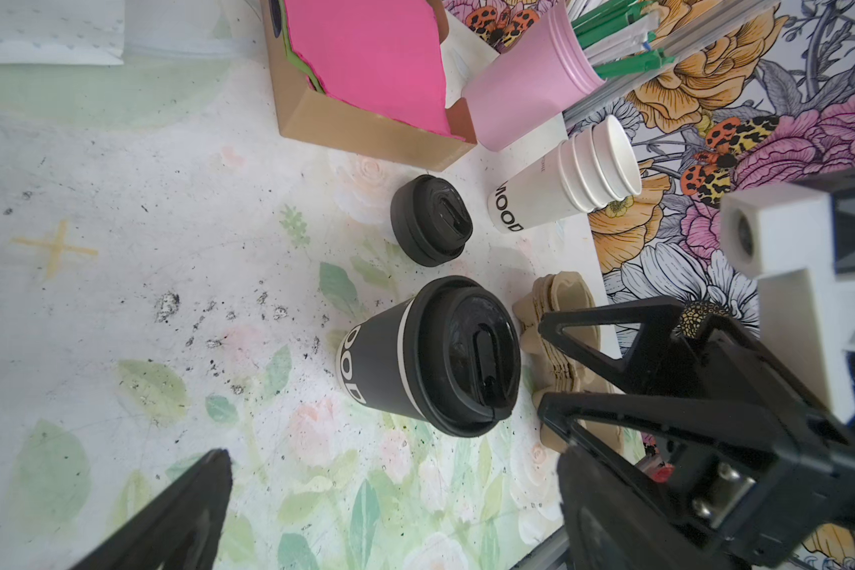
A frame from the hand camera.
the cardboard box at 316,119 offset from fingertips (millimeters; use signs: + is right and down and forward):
-66, -73, 239
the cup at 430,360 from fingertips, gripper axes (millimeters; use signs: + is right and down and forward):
17, 27, 77
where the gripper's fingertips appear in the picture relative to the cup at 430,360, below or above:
below
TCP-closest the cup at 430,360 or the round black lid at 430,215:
cup
